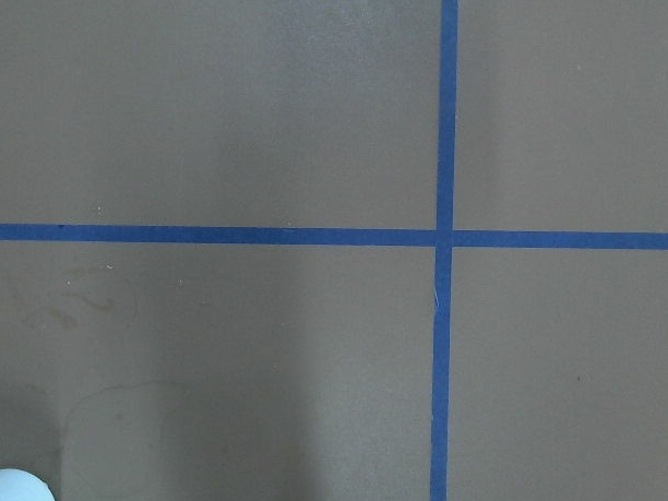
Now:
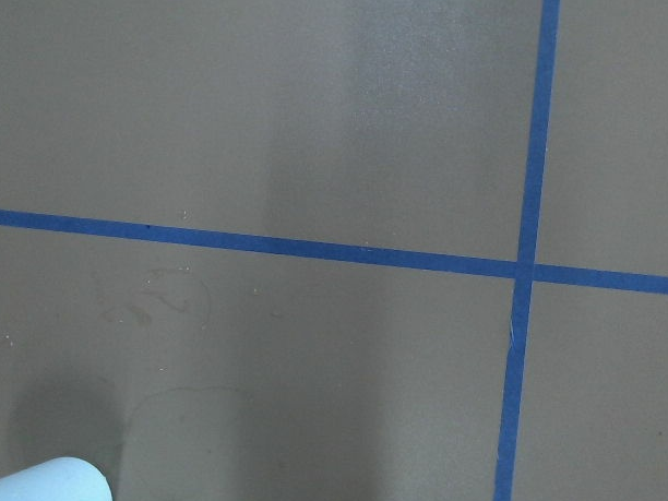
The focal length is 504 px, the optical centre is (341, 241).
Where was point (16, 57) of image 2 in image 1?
out of view
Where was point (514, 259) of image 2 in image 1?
[433, 227]
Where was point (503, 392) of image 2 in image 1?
[433, 356]
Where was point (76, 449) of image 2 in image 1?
[13, 459]
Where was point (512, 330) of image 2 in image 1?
[436, 296]
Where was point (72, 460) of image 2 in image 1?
[9, 471]
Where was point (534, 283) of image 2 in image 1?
[453, 249]
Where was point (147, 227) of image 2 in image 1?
[61, 227]
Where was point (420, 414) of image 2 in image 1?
[356, 385]
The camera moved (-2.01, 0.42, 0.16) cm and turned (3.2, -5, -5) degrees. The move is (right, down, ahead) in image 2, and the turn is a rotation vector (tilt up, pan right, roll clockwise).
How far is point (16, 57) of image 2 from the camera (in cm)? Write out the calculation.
Same point in image 1: out of view, so can't triangulate
Estimated depth ≈ 32.7 cm
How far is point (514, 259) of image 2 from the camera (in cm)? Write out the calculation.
Same point in image 1: (433, 227)
Lens distortion: small
With the camera's turn undone = (433, 227) rotated by (-3.2, 5, 5) degrees = (479, 265)
Parallax in x = 479 - 514 = -35 px
Pixels from centre = 479 - 341 = 138 px
Depth = (focal length × move right - pixels from centre × move ahead) / parallax = (504 × (-2.01) - 138 × 0.16) / (-35) = (-1013.04 - 22.08) / (-35) = -1035.12 / (-35) = 29.6 cm
